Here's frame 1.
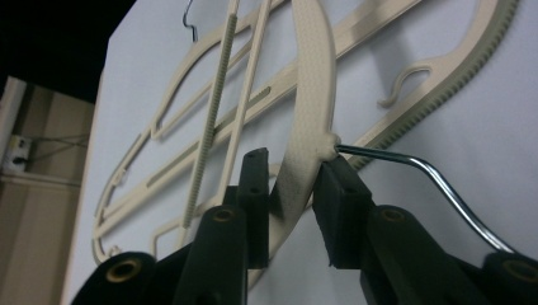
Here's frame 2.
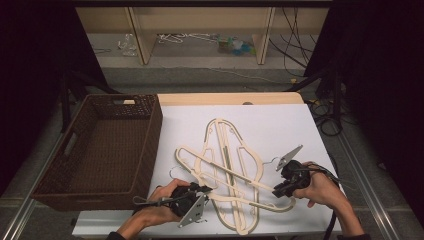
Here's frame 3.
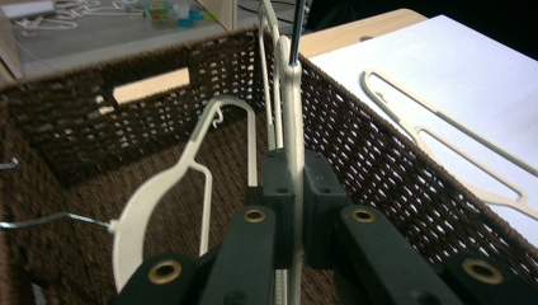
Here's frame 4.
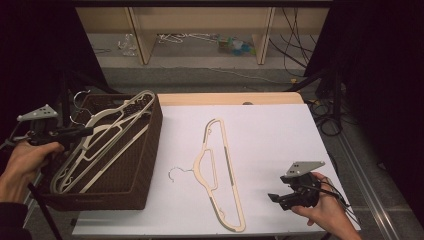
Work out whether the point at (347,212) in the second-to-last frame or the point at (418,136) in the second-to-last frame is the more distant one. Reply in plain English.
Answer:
It would be the point at (418,136) in the second-to-last frame.
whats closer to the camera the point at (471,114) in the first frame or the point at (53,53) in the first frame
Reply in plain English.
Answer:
I'd say the point at (471,114) in the first frame.
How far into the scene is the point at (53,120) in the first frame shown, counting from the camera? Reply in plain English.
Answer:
The camera is 56.8 inches from the point at (53,120) in the first frame shown.
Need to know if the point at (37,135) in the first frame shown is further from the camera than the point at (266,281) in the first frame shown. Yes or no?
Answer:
yes
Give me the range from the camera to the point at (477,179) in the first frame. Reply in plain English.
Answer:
4.0 inches, roughly.
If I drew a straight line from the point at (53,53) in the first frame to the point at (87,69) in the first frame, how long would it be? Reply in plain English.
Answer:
Somewhere around 5.1 inches.
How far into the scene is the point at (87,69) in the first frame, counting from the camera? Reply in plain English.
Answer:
Roughly 47.7 inches from the viewpoint.
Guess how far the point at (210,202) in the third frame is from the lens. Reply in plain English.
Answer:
The camera is 11.5 inches from the point at (210,202) in the third frame.
